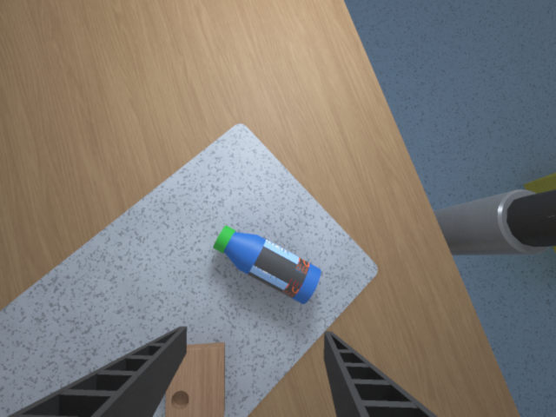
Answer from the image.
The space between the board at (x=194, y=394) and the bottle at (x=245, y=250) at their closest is 8.0 centimetres.
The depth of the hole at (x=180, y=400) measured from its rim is 0.9 centimetres.
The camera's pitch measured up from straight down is 12 deg.
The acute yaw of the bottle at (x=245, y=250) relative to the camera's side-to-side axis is 28 deg.
